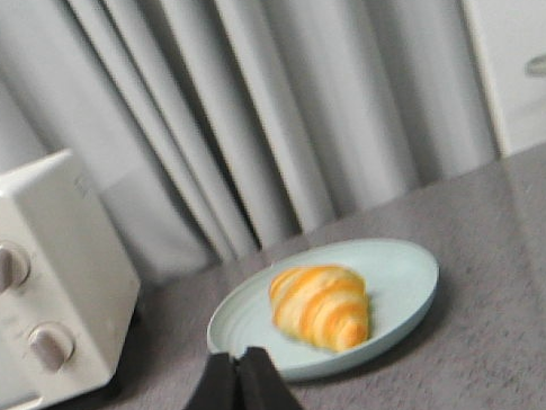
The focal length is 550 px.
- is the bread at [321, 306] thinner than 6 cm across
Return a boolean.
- False
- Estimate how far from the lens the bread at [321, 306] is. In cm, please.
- 42.8 cm
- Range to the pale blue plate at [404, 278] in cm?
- 48.0 cm
